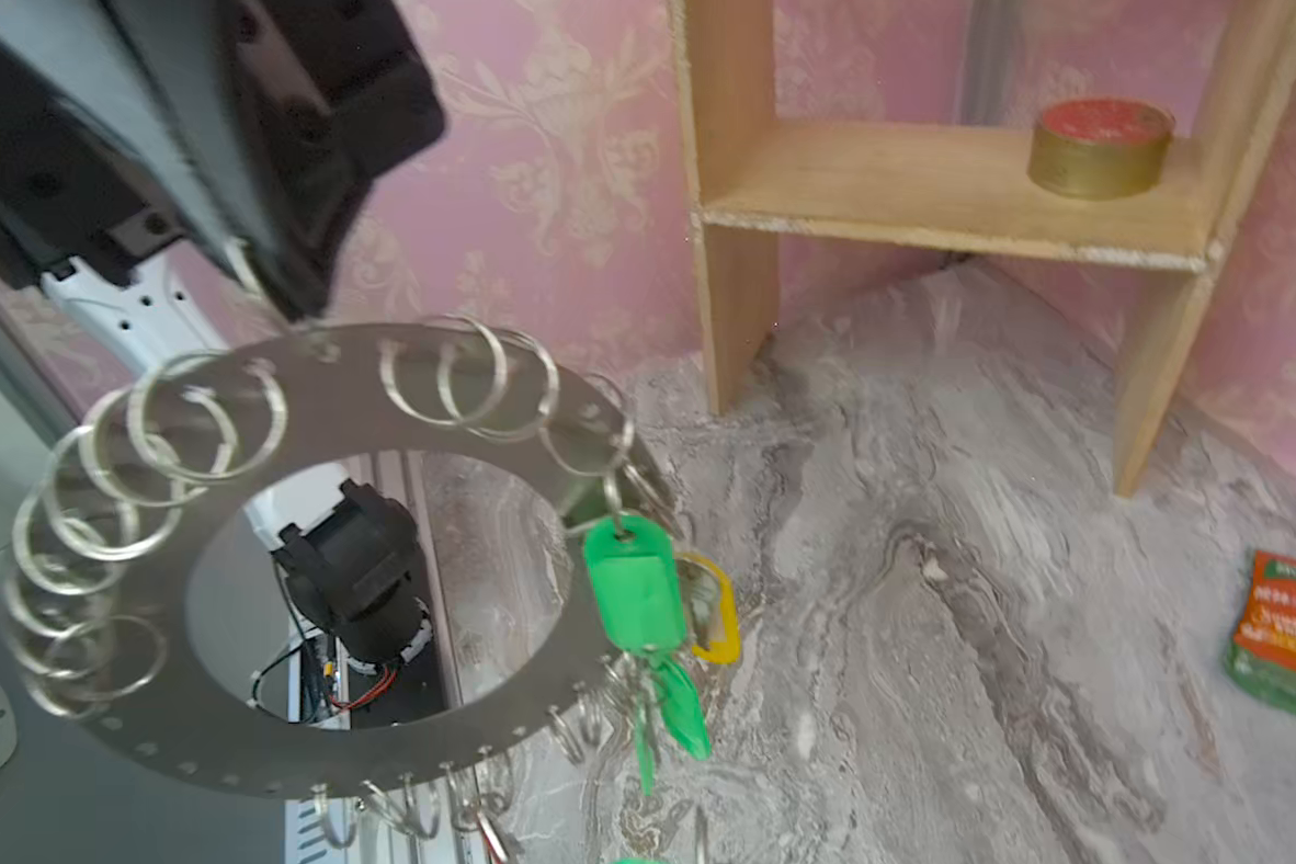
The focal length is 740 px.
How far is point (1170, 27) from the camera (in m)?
0.65
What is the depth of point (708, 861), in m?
0.47
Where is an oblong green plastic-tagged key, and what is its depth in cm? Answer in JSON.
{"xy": [629, 554], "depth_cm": 18.5}
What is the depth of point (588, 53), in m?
0.70
